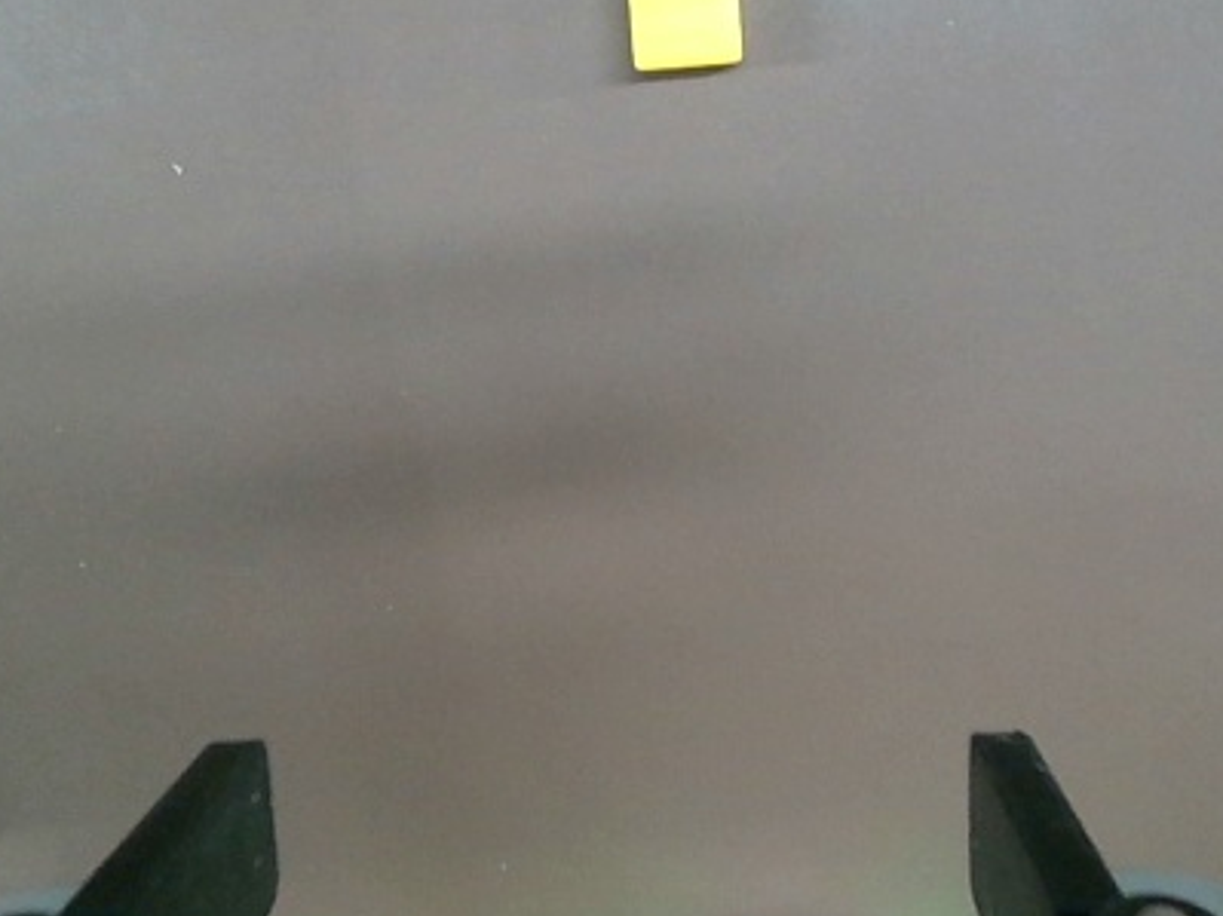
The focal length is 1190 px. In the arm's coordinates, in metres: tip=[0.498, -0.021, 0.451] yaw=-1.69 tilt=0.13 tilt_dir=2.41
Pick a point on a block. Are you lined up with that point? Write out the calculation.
Block: pixel (685, 13)
Where the gripper would land: (738, 242)
Error right in the image ~ -0.024 m
Error up in the image ~ 0.113 m
Image right, in the arm's axes = (cos(yaw), sin(yaw)) = (cos(-1.69), sin(-1.69)) = (-0.119, -0.993)
Image up, in the arm's axes = (-sin(yaw), cos(yaw)) = (0.993, -0.119)
Move = error right * image right + error up * image up = -0.024 * (-0.119, -0.993) + 0.113 * (0.993, -0.119) = (0.115, 0.010) m
Target = tip + move = (0.498, -0.021) + (0.115, 0.010) = (0.613, -0.011) m
Length of the move = sqrt(0.115**2 + 0.010**2) = 0.115 m
Lined up (within 0.02 m)? 0.115 >= 0.02, so no
